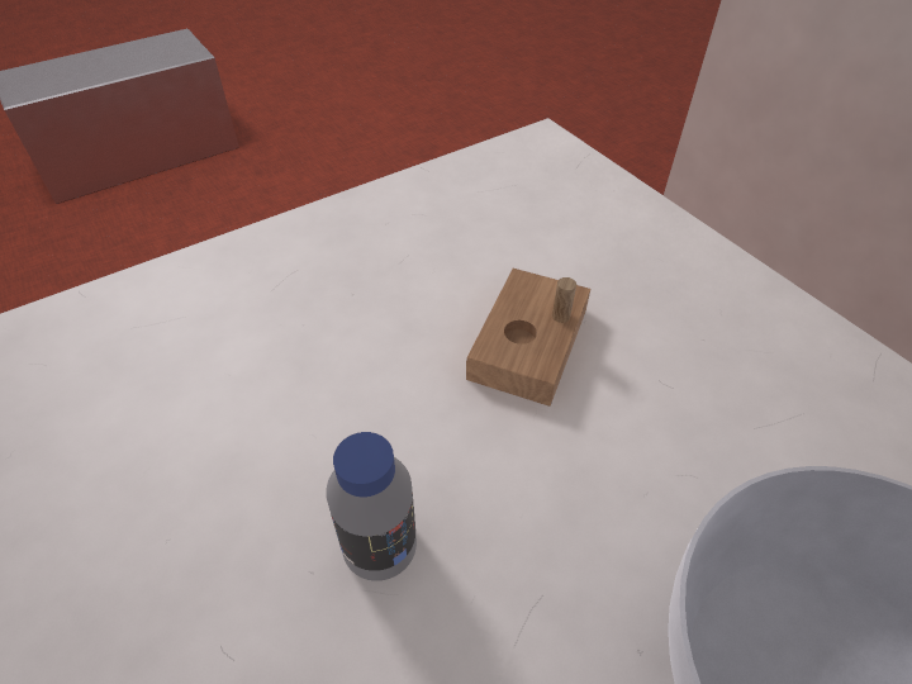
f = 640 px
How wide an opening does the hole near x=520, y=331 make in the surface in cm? about 2.4cm
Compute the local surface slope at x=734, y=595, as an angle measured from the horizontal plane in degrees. about 0 deg
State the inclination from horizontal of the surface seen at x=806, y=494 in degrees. about 82 deg
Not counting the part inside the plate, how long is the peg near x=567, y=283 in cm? about 3.4cm
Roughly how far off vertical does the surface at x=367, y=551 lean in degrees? about 0 deg
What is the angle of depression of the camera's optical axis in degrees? about 48 deg
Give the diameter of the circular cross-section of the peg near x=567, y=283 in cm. about 1.4cm
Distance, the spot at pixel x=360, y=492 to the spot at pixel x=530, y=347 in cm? about 19.6cm
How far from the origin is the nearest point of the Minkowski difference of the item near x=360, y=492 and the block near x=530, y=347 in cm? about 11.7cm
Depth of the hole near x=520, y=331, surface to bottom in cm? about 1.0cm
